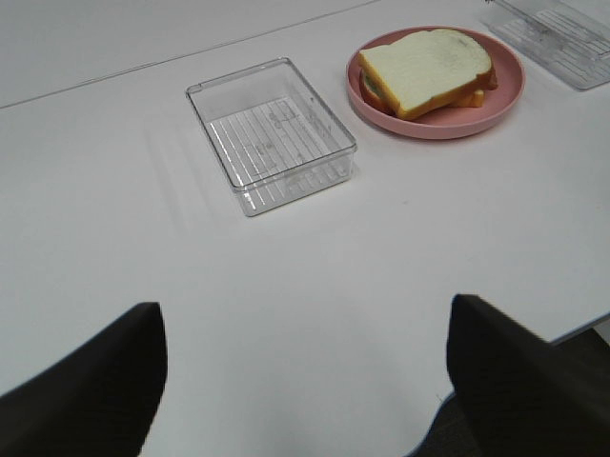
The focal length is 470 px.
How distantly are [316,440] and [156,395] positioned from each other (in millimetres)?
255

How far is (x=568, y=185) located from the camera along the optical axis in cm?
47.5

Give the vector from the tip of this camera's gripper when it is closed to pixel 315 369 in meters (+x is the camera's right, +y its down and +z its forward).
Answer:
(0.010, 0.095, 0.247)

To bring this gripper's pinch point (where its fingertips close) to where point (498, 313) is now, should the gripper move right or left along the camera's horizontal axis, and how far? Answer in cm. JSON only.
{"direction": "right", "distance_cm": 4.3}

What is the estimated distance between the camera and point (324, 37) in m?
0.70

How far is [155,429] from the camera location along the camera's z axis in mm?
347

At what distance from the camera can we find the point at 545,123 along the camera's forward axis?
1.769 feet

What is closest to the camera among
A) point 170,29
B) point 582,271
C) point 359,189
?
point 582,271

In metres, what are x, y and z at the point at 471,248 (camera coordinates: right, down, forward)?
(0.154, 0.038, 0.433)

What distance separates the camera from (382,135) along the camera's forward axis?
546 mm

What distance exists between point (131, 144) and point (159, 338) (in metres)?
0.50

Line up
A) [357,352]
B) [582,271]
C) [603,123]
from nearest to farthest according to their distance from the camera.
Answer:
[357,352] < [582,271] < [603,123]

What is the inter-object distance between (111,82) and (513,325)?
2.213 feet

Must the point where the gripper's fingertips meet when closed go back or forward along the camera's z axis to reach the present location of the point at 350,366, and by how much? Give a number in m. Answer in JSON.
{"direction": "forward", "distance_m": 0.247}

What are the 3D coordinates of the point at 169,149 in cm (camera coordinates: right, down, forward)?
(-15.9, -7.0, 55.9)

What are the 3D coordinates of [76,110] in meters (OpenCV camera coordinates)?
(-0.297, -0.127, 0.622)

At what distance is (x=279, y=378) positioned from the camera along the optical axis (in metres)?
0.36

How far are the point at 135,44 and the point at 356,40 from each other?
1.105 feet

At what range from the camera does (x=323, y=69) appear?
648mm

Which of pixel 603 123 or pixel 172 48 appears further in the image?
pixel 172 48

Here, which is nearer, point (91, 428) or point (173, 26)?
point (91, 428)

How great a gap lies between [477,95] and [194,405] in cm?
44.0

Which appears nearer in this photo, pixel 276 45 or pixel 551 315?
pixel 551 315

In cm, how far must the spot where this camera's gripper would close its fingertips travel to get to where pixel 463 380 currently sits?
4.0

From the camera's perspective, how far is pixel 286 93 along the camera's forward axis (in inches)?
23.85

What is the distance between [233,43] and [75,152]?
0.937ft

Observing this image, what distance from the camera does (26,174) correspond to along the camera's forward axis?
54.7 centimetres
